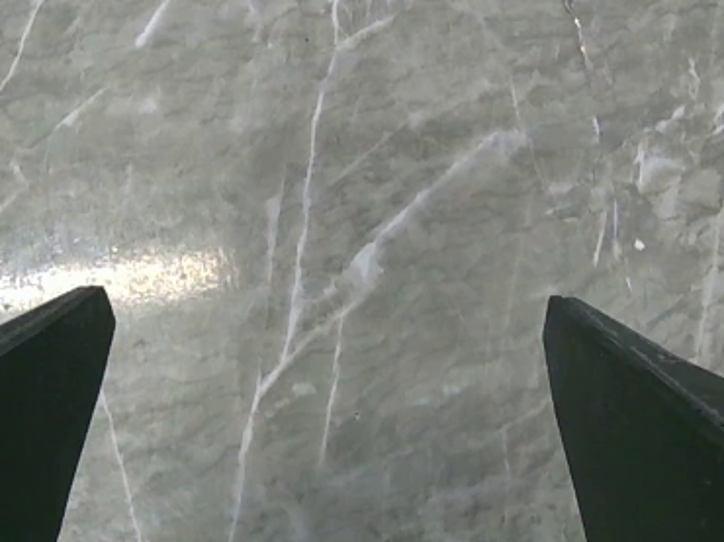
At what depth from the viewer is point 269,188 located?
31.2cm

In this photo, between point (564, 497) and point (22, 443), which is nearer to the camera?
point (22, 443)

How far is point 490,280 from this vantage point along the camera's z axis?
0.322 metres

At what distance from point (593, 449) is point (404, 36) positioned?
24.5 centimetres

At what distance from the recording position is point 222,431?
0.299m

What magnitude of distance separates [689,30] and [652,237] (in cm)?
10.2

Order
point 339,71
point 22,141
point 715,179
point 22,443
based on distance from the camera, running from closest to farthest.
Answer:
point 22,443 → point 22,141 → point 339,71 → point 715,179

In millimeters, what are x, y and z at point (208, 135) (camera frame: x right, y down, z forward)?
(-63, -55, 310)

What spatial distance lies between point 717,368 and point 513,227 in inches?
4.24

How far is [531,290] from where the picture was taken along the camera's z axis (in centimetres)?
32.4

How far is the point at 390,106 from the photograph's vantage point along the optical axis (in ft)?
1.062

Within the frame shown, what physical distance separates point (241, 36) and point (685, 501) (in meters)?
0.275

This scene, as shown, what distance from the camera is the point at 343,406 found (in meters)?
0.307

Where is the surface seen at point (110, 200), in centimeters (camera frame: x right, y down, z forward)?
(-10.0, -2.8, 30.1)

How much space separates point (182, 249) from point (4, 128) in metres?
0.085

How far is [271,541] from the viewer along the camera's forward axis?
298 millimetres

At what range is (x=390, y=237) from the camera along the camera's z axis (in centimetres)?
31.7

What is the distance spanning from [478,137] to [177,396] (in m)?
0.164

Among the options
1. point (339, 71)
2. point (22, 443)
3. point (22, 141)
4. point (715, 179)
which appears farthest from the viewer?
point (715, 179)

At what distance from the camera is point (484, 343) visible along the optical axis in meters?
0.319

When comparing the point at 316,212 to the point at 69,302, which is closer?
the point at 69,302

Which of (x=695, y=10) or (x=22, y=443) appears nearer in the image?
(x=22, y=443)

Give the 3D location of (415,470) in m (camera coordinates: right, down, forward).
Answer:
(0.021, 0.078, 0.309)
